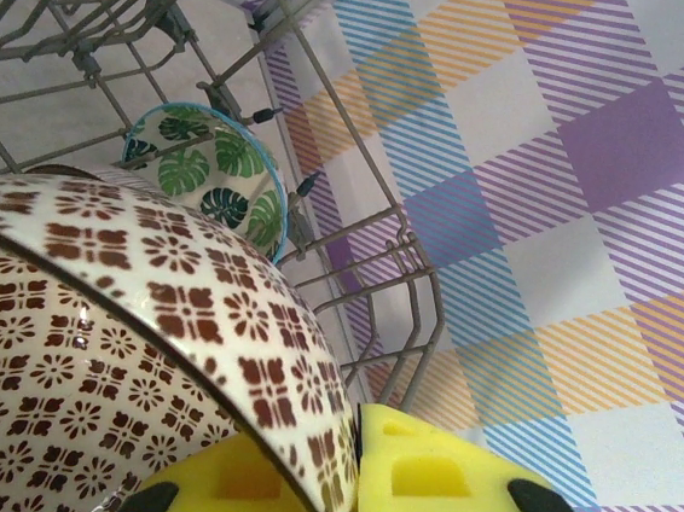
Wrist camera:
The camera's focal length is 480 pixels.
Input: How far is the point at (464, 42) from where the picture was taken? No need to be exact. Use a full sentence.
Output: The camera is separated from the point at (464, 42) by 49 centimeters.
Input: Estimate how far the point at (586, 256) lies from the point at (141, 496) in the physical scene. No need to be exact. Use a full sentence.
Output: In the real scene, the point at (141, 496) and the point at (586, 256) are separated by 46 centimeters, point to point.
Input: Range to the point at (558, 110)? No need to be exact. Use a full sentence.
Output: The distance between the lens and the point at (558, 110) is 45 centimeters.
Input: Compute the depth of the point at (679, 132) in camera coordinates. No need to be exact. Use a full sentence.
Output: The point at (679, 132) lies at roughly 40 centimeters from the camera.
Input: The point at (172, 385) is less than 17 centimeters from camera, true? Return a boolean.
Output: True
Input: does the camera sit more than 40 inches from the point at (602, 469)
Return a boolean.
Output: False
